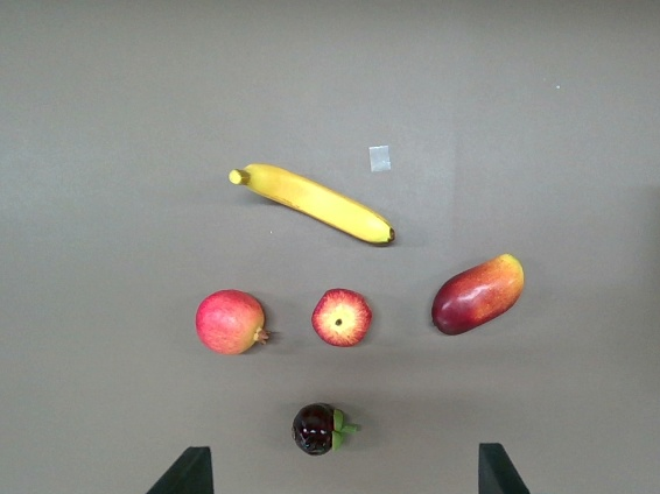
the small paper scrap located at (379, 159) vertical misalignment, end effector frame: 18 cm up
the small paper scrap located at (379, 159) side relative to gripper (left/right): Right
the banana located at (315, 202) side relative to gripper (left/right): Left
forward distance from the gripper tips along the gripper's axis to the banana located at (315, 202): 37 cm
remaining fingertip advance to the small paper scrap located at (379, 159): 40 cm
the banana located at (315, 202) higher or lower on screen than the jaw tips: Higher
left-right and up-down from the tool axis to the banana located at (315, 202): 6 cm left, 13 cm up
